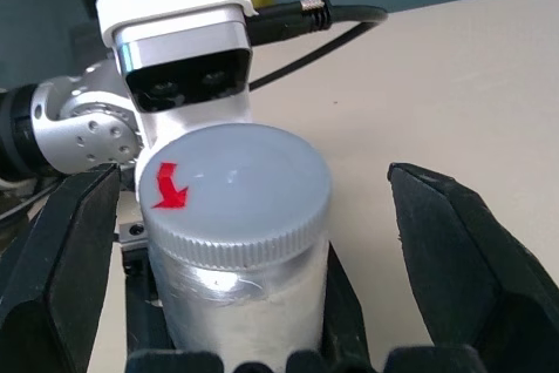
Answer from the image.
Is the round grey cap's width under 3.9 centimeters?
no
